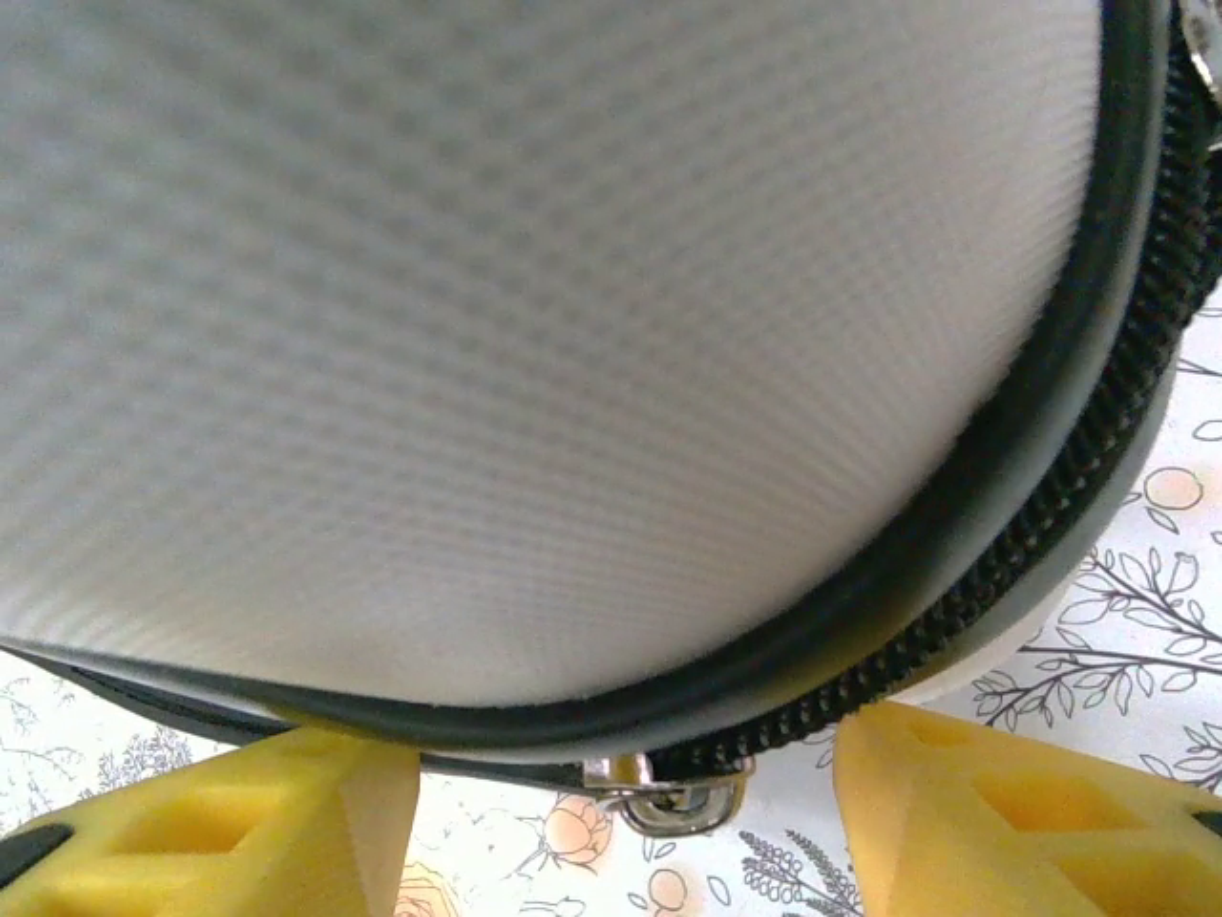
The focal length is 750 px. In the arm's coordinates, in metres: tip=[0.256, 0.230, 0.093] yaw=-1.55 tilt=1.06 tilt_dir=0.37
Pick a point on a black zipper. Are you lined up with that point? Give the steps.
Black zipper: at (1180, 249)
Spot straight below the gripper: (626, 742)
Offset right in the image ≈ 0.069 m
Offset up in the image ≈ 0.034 m
Image right, in the arm's axes = (cos(yaw), sin(yaw)) = (cos(-1.55), sin(-1.55)) = (0.021, -1.000)
Image up, in the arm's axes = (-sin(yaw), cos(yaw)) = (1.000, 0.021)
Move = offset right × image right + offset up × image up = 0.069 × (0.021, -1.000) + 0.034 × (1.000, 0.021) = (0.035, -0.068) m
Target = tip + move = (0.256, 0.230) + (0.035, -0.068) = (0.291, 0.162) m
Distance to move = √(0.035² + (-0.068)²) = 0.076 m
Lined up (within 0.02 m)? 0.076 ≥ 0.02, so no
